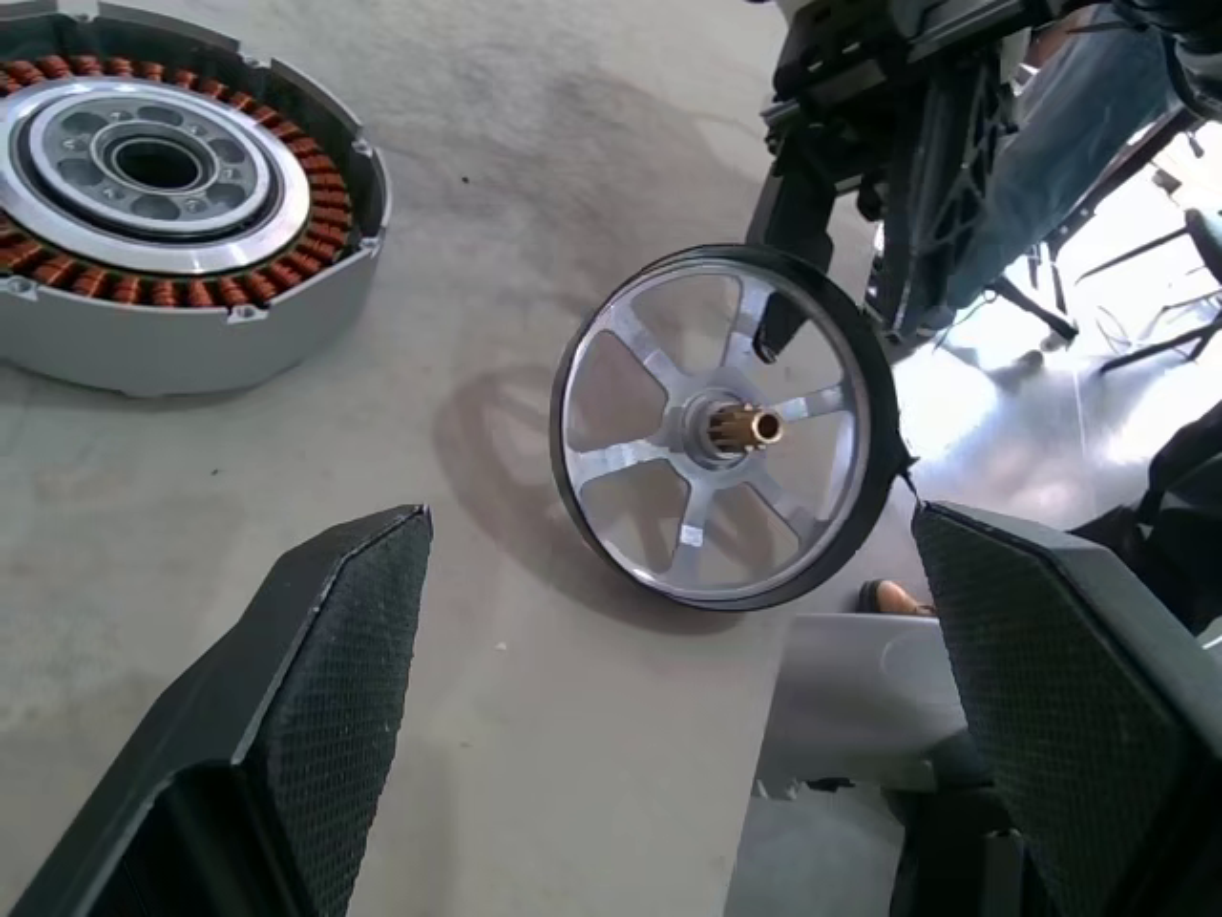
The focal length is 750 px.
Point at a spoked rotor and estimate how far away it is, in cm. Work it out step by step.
Location: (722, 476)
Endpoints: (601, 555), (852, 304)
Span in the image = √((852 − 601)² + (555 − 304)²) = 355 px
True span ≈ 8.6 cm
Depth = focal length × true span ÷ span in the image = 750 × 8.6 ÷ 355 = 18.2 cm
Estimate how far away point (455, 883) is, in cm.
13.1
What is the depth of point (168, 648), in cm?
13.1
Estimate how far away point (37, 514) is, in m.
0.134
